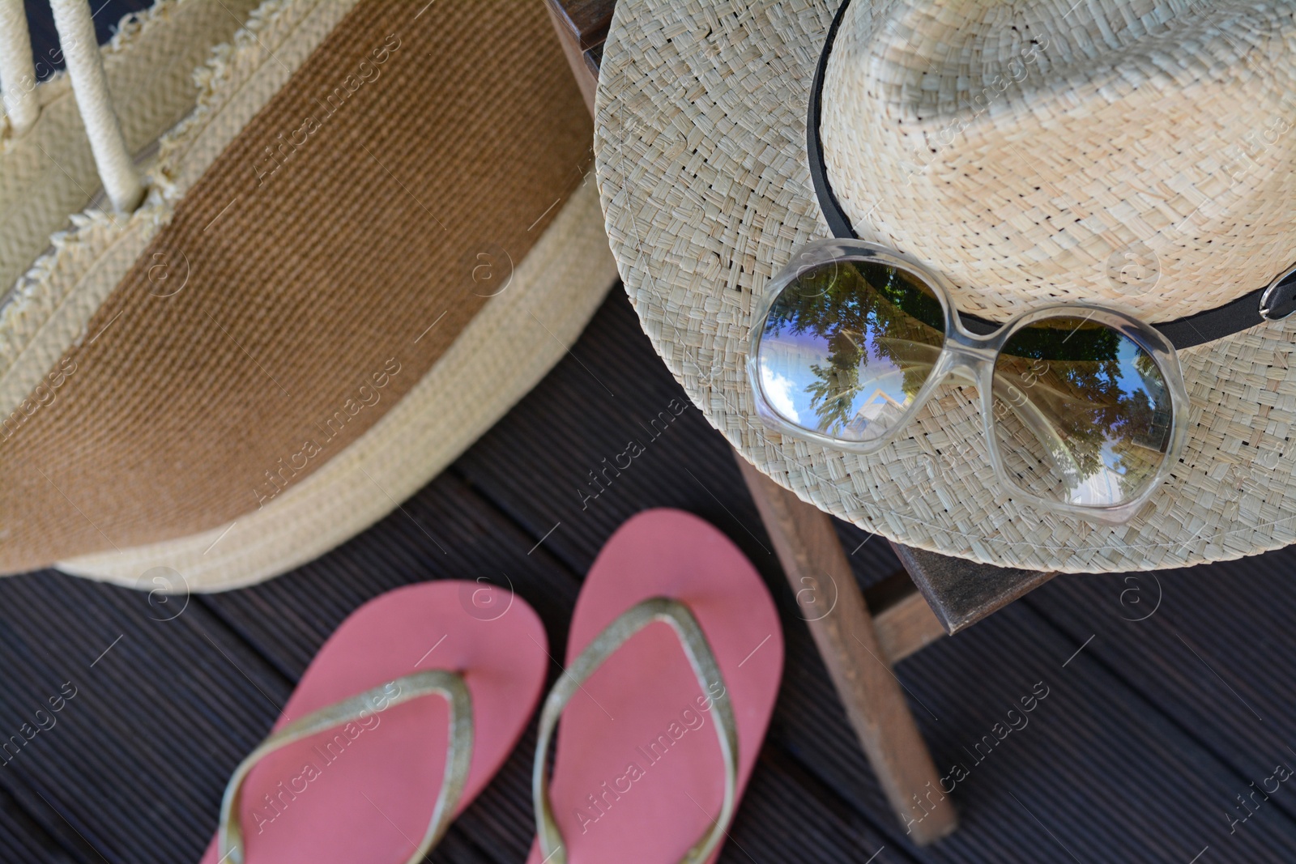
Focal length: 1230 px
Looking at point (270, 66) and the sunglasses, what sits nearer the lens is the sunglasses.
Point (722, 278) is at a depth of 17 inches.
The clear sunglass frame appears at a camera distance of 15 inches.
The image puts the sunglass lens located at (1080, 412) at a depth of 16 inches.
Seen from the camera, point (211, 301) lies at a depth of 20 inches.
